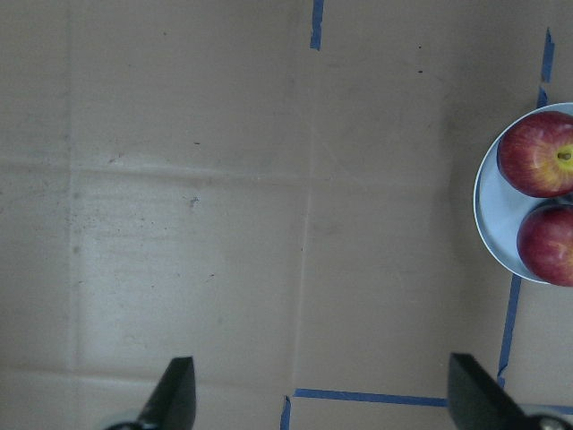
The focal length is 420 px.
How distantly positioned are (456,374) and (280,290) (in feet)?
1.049

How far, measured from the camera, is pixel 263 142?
429 millimetres

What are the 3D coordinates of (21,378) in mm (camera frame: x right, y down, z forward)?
(-300, 183, 466)

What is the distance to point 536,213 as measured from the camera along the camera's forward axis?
1.347 ft

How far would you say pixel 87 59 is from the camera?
42.0 centimetres

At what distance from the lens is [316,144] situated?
0.429 meters

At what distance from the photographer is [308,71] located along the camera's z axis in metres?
0.419

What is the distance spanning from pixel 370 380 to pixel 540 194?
0.853 feet

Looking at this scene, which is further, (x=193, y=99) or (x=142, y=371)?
(x=142, y=371)

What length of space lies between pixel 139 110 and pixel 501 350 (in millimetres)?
466

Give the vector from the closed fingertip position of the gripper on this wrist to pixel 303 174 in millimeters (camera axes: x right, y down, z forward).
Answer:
(4, -102, 273)

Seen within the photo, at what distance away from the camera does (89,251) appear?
446mm

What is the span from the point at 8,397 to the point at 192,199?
31.3 centimetres

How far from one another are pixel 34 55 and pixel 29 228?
17.9 cm

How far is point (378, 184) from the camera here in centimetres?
43.4

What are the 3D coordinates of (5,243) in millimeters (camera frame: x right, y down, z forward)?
(-304, 29, 446)

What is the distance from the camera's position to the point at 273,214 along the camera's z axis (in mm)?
439

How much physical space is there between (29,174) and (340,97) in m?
0.334

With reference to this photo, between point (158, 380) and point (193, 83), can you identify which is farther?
point (158, 380)

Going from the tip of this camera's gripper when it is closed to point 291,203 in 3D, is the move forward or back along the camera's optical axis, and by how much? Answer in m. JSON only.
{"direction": "forward", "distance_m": 0.277}

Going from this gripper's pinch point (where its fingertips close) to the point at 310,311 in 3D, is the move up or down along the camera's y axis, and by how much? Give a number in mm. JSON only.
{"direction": "down", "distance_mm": 46}

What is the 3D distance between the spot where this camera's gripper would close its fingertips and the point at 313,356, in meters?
0.316

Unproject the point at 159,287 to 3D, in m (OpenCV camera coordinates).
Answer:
(-0.139, 0.077, 0.451)

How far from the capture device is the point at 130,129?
429 mm
